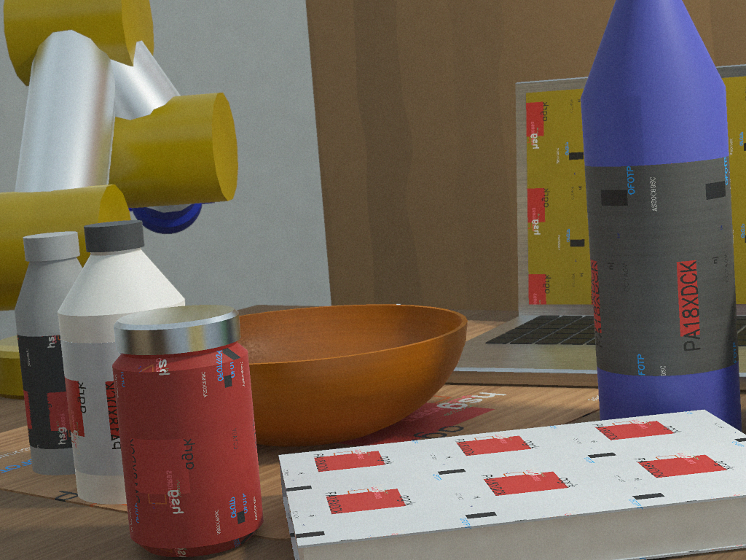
<question>What distance is there between the bowl located at x=348, y=381 and the jar located at x=186, y=430? (in inches)</question>
<answer>6.3 inches.</answer>
<question>The surface at x=338, y=4 — depth? (in inches)</question>
<answer>57.9 inches.</answer>
<question>Depth reading at the book located at x=526, y=494? (in inches)</question>
<answer>24.2 inches.</answer>
<question>camera to the surface at x=263, y=358 distance pls
(in inches)</question>
<answer>36.8 inches.</answer>
<question>the jar located at x=186, y=430 further than 50 inches from cam</question>
<answer>No.</answer>
<question>Please tell me whether the surface at x=111, y=75 or the bowl located at x=348, y=381 is farther from the camera.</question>
<answer>The surface at x=111, y=75.</answer>
<question>What's the depth to the surface at x=140, y=402? (in inches)</question>
<answer>24.6 inches.</answer>
<question>I'd like the distance from the camera to the surface at x=125, y=116. (in inches)</question>
<answer>44.3 inches.</answer>
